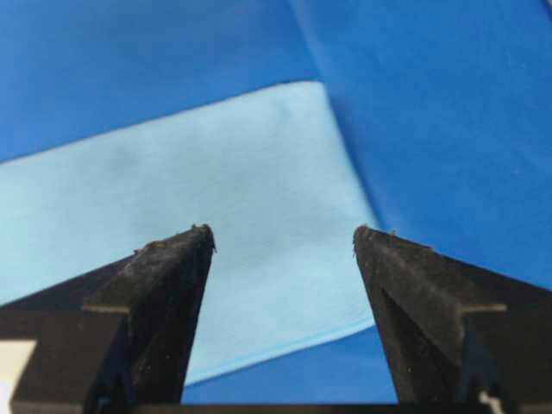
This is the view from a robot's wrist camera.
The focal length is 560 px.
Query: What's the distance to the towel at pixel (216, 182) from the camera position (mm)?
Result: Roughly 310 mm
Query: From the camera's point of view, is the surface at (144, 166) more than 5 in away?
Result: Yes
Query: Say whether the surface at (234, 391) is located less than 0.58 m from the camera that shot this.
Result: Yes
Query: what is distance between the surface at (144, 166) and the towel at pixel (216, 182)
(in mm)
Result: Roughly 40 mm
